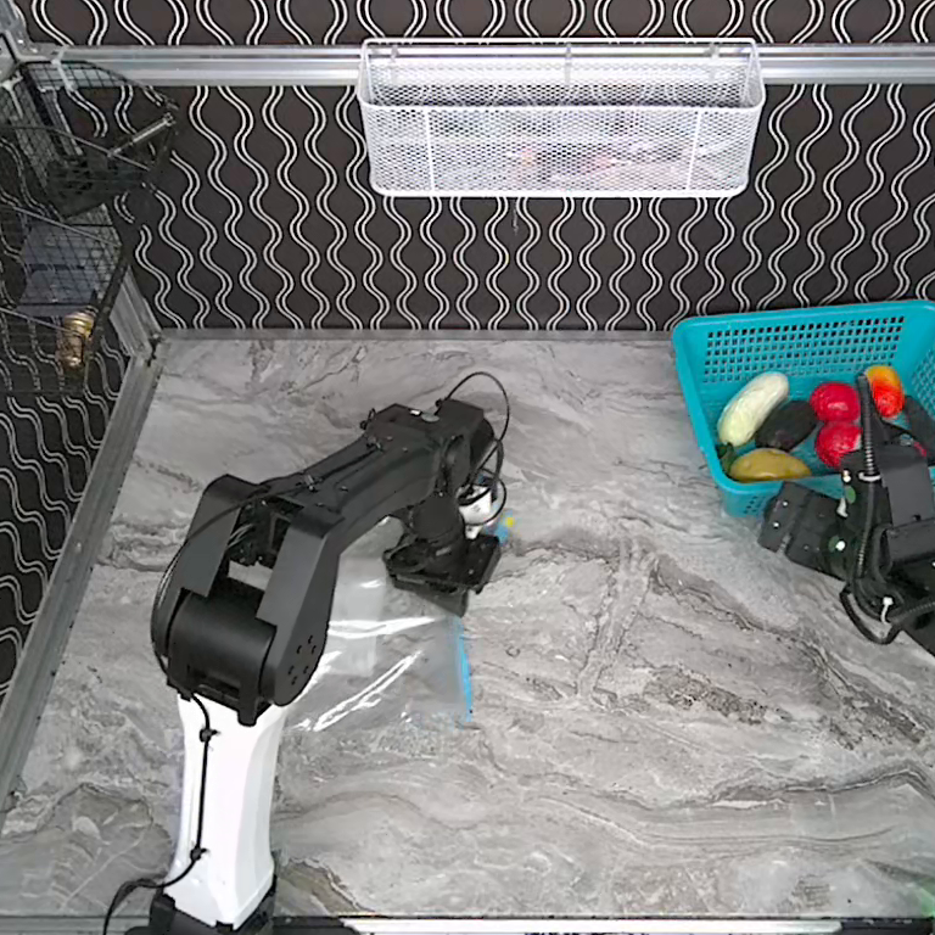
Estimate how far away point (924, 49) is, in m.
0.964
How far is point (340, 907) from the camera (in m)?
0.798
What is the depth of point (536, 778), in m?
0.868
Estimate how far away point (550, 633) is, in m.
0.960
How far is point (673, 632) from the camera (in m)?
0.959
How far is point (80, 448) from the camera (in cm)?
112.8
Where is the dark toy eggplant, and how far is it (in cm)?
(785, 427), 108.2 cm
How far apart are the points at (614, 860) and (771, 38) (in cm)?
83.4
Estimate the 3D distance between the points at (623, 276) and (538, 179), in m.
0.317
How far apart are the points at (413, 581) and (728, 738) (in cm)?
34.7
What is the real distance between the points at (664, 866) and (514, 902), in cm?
13.8
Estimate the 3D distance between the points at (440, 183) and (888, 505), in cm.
53.2
